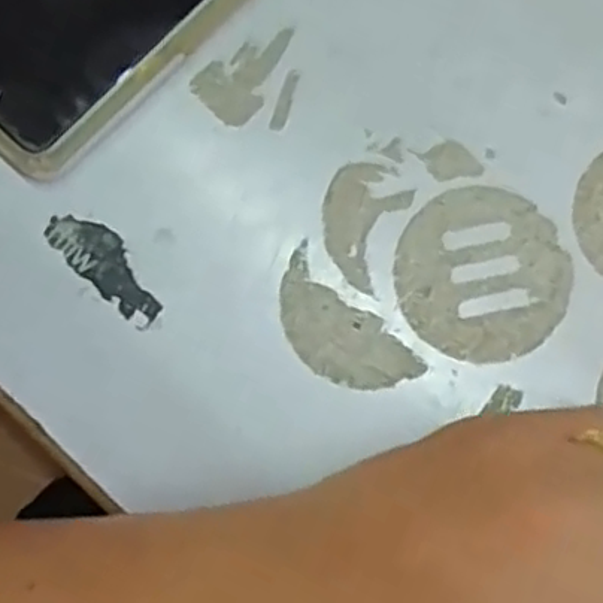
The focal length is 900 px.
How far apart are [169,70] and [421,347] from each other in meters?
0.12

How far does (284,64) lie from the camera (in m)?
0.29

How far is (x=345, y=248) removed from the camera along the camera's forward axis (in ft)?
0.93

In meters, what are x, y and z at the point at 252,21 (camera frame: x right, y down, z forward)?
(-0.016, -0.095, 0.297)

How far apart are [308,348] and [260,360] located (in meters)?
0.01

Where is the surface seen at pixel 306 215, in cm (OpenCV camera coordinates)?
(0.2, -2.8, 28.5)

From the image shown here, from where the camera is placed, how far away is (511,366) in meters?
0.27

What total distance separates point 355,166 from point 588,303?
8.5cm

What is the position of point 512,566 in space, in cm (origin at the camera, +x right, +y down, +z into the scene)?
(4.6, 5.7, 19.9)

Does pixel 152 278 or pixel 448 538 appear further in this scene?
pixel 152 278

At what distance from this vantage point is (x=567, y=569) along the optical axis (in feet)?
0.64

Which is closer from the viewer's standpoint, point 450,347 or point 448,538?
point 448,538

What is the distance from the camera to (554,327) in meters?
0.28

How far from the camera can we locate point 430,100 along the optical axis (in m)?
0.29

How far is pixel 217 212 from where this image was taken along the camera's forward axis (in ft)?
0.94

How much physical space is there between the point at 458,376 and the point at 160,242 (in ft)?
0.34

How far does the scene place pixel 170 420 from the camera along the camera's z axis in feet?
0.90

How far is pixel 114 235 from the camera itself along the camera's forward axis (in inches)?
11.36

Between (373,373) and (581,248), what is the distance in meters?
0.08

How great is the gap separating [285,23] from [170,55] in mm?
41
